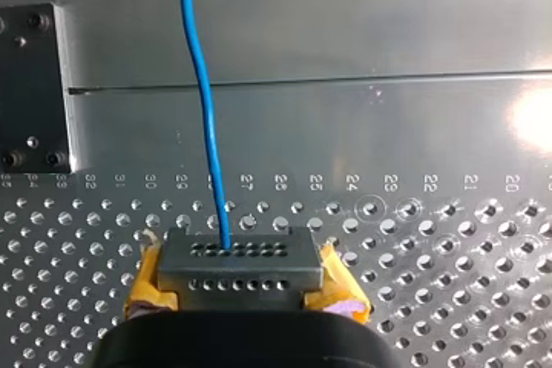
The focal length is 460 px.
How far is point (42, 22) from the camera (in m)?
0.27
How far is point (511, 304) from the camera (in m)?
0.25
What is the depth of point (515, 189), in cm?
24.1
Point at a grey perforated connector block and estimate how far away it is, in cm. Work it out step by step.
Position in the image: (258, 275)
Edges: (158, 269), (321, 269)
Size in pixels = 321 − 158 = 163 px
True size ≈ 4.3 cm
Depth = focal length × true size / size in pixels = 460 × 4.3 / 163 = 12.1 cm
